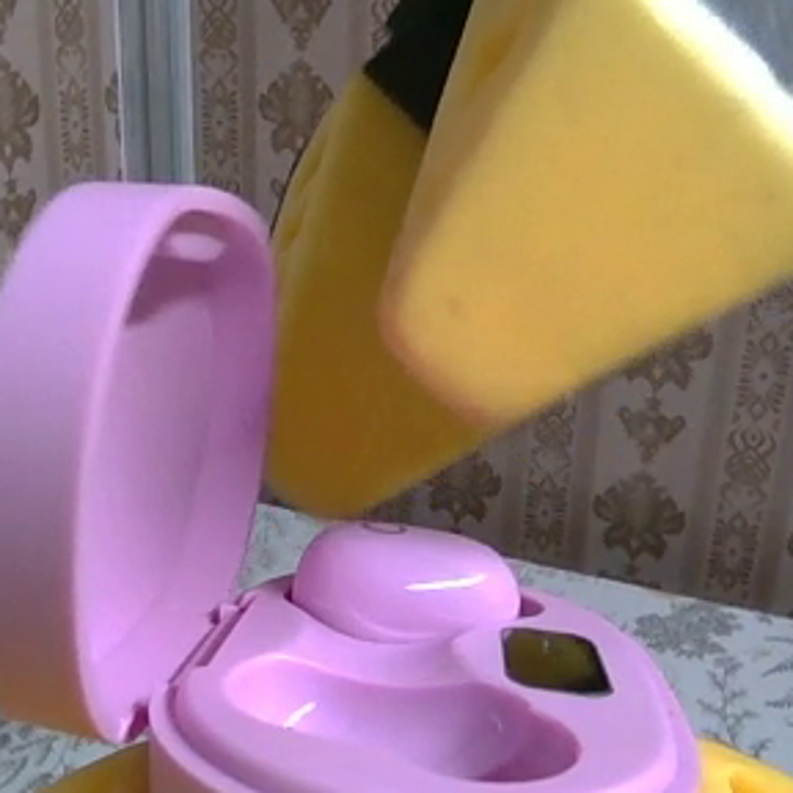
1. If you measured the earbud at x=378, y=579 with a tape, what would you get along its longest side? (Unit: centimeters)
2.0
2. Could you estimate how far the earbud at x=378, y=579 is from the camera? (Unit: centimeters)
9.3
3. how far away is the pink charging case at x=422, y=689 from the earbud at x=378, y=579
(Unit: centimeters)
1.4
